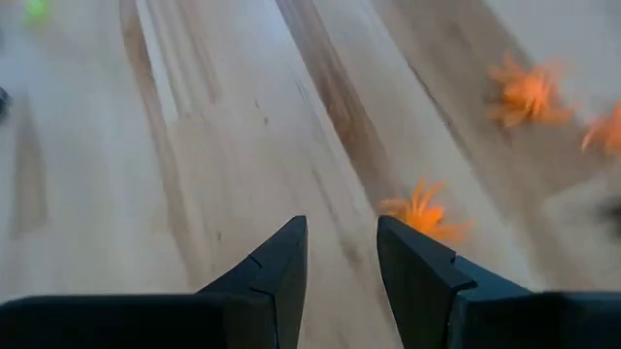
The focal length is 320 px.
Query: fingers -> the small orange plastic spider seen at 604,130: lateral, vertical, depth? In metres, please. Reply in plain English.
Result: To land the fingertips on the small orange plastic spider seen at 604,130, translate the gripper 0.100 metres to the right, 0.030 metres up and 0.023 metres forward.
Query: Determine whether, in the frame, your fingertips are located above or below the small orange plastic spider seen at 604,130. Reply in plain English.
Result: The fingertips appear below the small orange plastic spider seen at 604,130 in the frame.
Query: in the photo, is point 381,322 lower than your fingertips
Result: Yes.
